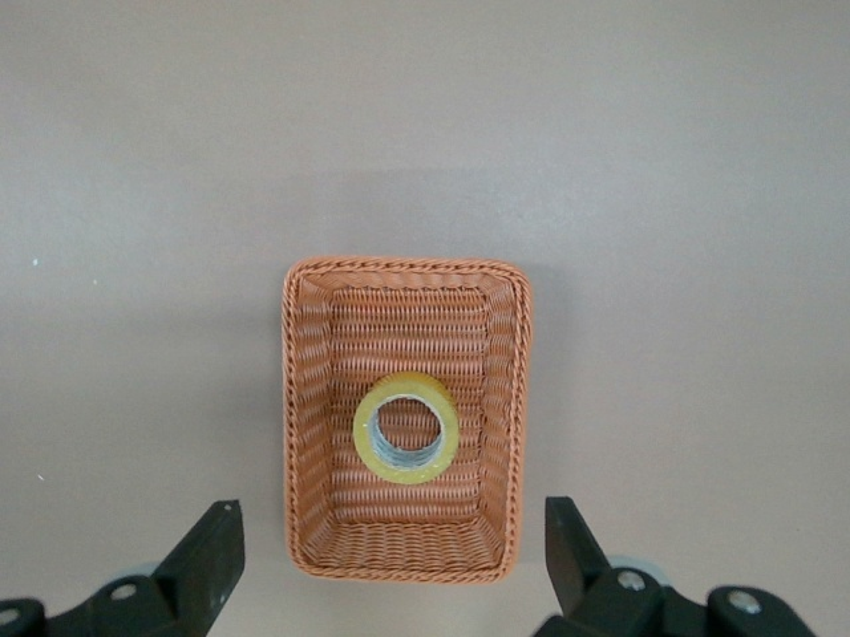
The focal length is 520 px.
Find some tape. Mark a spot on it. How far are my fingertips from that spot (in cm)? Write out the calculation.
Where the fingertips would meet: pixel (394, 507), depth ≈ 16.4 cm
Tape: pixel (396, 465), depth ≈ 54.4 cm
Forward = object depth − fingertip depth = 54.4 − 16.4 = 38.0 cm
Right of the fingertips ≈ -2.3 cm
Down from the fingertips ≈ 9.3 cm
Straight-line distance = √(forward² + right² + down²) = √(38.0² + (-2.3)² + 9.3²) = 39.2 cm
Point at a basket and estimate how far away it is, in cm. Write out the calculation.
Position in the image: (364, 319)
Edge pixels: (407, 259), (407, 580)
Size in the image = 580 − 259 = 321 px
True size ≈ 33.9 cm
Distance from the camera = focal length × true size ÷ size in the image = 520 × 33.9 ÷ 321 = 54.9 cm
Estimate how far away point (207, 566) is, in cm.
12.5
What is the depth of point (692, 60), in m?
0.518
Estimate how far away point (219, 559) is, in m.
0.132
